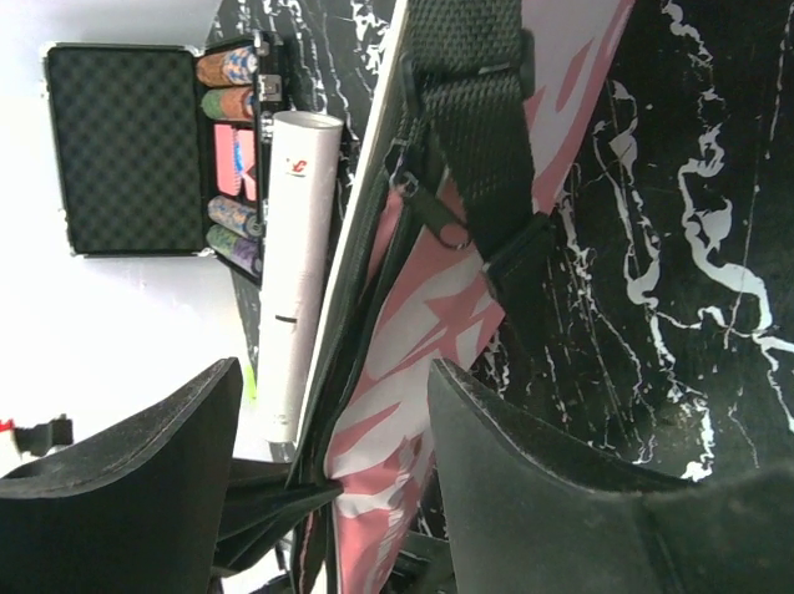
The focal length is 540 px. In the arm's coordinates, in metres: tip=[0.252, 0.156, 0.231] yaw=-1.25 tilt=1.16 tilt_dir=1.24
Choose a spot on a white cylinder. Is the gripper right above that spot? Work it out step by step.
White cylinder: at (307, 132)
Going straight down, the gripper lands at: (740, 283)
Error right in the image ≈ -0.340 m
Error up in the image ≈ 0.075 m
Image right, in the arm's axes = (cos(yaw), sin(yaw)) = (cos(-1.25), sin(-1.25)) = (0.315, -0.949)
Image up, in the arm's axes = (-sin(yaw), cos(yaw)) = (0.949, 0.315)
Move = error right × image right + error up × image up = -0.340 × (0.315, -0.949) + 0.075 × (0.949, 0.315) = (-0.036, 0.346) m
Goal = tip + move = (0.252, 0.156) + (-0.036, 0.346) = (0.216, 0.502) m
Length of the move = √((-0.036)² + 0.346²) = 0.348 m
Lined up (within 0.02 m)? 0.348 ≥ 0.02, so no
